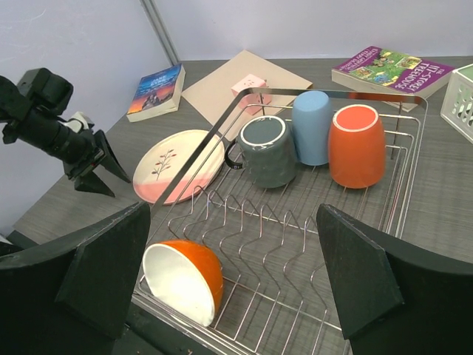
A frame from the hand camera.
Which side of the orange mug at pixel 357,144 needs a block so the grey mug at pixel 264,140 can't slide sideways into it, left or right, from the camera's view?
left
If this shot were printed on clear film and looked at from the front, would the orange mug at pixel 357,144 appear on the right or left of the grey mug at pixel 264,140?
right
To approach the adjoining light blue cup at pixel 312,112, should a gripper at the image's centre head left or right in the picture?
right
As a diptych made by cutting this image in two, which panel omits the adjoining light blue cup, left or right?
left
